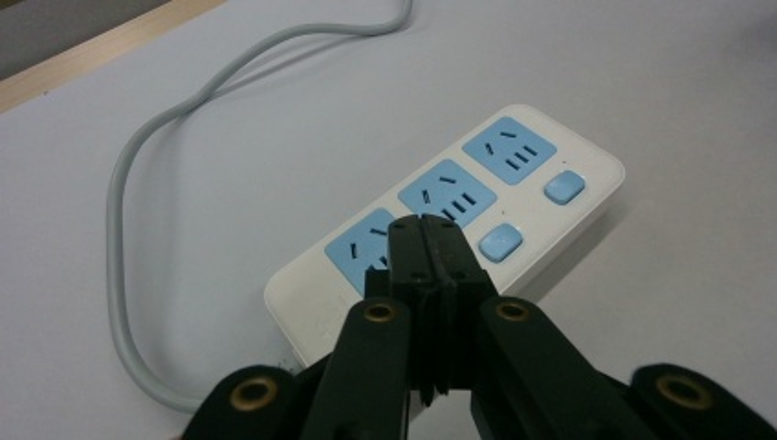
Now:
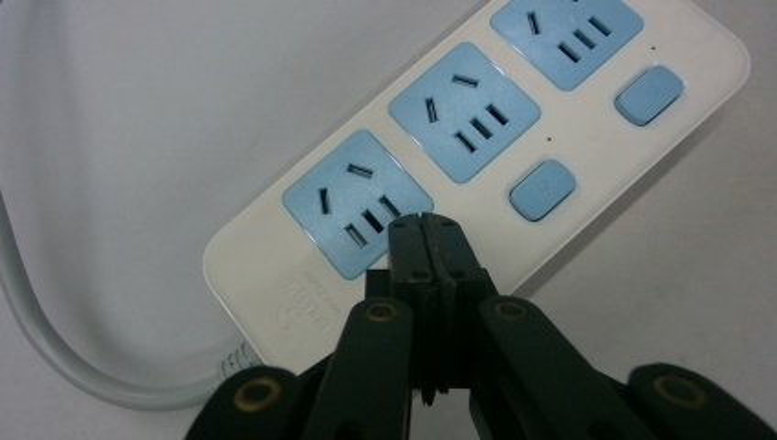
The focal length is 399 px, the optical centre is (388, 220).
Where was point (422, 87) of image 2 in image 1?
[419, 183]
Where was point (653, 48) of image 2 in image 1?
[564, 162]
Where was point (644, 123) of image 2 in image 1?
[564, 203]
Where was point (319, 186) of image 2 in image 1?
[350, 241]
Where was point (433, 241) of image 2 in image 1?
on the gripper
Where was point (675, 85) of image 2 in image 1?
[580, 181]
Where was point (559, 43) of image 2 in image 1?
[506, 159]
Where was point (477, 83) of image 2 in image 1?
[455, 181]
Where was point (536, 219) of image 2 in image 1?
[497, 261]
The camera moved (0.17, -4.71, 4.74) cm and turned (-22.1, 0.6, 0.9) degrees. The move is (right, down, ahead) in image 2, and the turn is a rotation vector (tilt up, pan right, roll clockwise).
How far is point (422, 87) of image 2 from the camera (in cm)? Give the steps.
Match in image 1: (419, 183)
Lens distortion: small
Corrected for the turn = (419, 183) rotated by (22.1, -0.6, -0.9) degrees = (416, 13)
Disparity in y = 13 − 87 = -74 px
Pixels from centre = 13 − 220 = -207 px
Depth = (focal length × move down − pixels from centre × move ahead) ÷ disparity = (399 × (-4.71) − (-207) × 4.74) ÷ (-74) = (-1879.29 − (-981.18)) ÷ (-74) = -898.11 ÷ (-74) = 12.1 cm
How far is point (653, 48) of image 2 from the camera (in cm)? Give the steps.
Match in image 1: (564, 162)
Lens distortion: small
Corrected for the turn = (564, 162) rotated by (22.1, -0.6, -0.9) degrees = (582, -16)
Disparity in x = 582 − 653 = -71 px
Pixels from centre = 582 − 388 = 194 px
Depth = (focal length × move right − pixels from centre × move ahead) ÷ disparity = (399 × 0.17 − 194 × 4.74) ÷ (-71) = (67.83 − 919.56) ÷ (-71) = -851.73 ÷ (-71) = 12.0 cm
